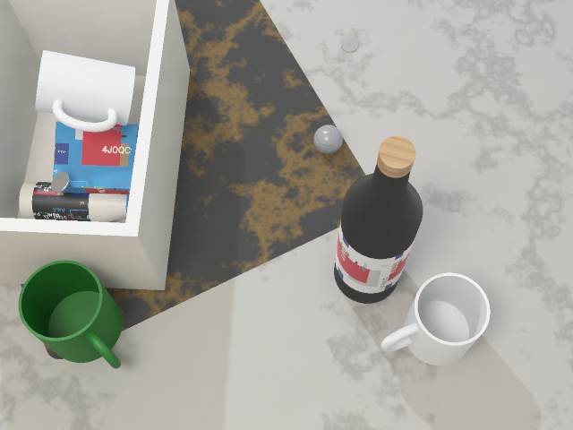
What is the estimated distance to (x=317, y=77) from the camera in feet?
3.348

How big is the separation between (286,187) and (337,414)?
0.276m

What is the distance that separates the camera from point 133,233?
754 millimetres

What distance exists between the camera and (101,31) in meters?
0.935

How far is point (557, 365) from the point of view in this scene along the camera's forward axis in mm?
871

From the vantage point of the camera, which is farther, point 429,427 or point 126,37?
point 126,37

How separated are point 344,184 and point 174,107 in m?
0.224

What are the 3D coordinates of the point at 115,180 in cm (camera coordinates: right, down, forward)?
(-19.2, -3.9, 87.8)

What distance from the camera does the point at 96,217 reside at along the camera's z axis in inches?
35.76

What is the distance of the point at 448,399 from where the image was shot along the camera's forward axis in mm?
857

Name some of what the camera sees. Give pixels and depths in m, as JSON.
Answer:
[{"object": "box", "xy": [96, 159], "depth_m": 0.880}, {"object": "coin", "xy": [349, 45], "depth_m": 1.037}, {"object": "ball", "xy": [328, 139], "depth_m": 0.946}, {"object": "bottle", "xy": [378, 225], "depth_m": 0.713}]

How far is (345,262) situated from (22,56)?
46.1cm

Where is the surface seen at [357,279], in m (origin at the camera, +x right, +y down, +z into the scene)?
(0.075, 0.069, 0.834)

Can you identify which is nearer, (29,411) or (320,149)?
(29,411)

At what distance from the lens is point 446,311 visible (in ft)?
2.927

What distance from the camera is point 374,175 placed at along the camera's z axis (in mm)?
674

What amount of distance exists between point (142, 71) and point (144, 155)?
25.9 centimetres
